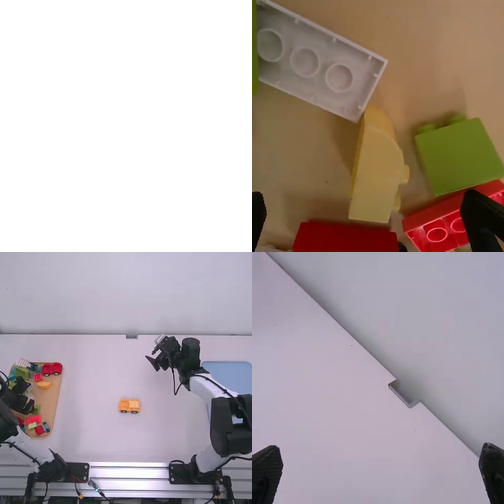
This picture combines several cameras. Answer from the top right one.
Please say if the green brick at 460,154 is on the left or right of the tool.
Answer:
Right.
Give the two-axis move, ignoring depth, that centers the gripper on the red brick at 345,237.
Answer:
Left 1.2 cm, down 5.0 cm.
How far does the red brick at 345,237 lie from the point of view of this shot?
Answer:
13.2 cm.
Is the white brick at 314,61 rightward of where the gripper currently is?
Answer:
No.
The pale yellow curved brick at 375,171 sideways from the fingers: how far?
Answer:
Right 0.5 cm.
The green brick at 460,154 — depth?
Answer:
9.6 cm.
